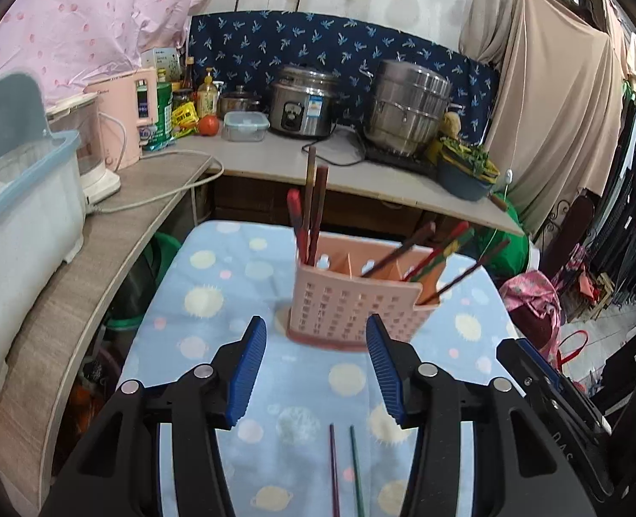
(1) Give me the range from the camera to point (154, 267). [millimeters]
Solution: Approximately 614 mm
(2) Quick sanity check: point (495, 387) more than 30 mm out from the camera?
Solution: Yes
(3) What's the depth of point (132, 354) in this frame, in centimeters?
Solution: Approximately 27.5 cm
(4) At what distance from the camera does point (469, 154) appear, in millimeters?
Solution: Approximately 698 mm
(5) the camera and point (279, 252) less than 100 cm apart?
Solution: Yes
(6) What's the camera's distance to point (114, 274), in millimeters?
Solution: Approximately 286 mm
